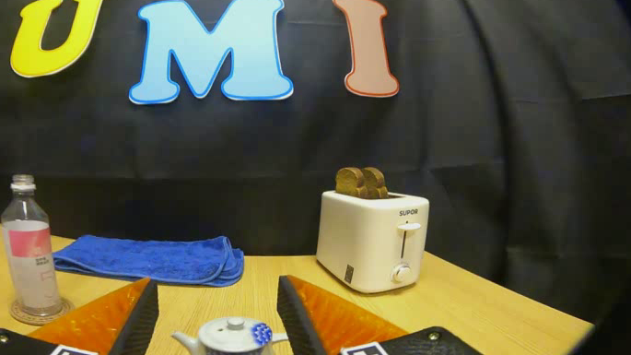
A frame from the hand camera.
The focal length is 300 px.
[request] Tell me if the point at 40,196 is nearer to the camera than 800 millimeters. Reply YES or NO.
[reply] YES
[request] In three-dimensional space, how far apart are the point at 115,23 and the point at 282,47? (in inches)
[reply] I get 16 inches.
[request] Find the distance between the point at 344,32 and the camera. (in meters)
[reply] Looks like 0.63 meters.
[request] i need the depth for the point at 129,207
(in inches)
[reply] About 20 inches.
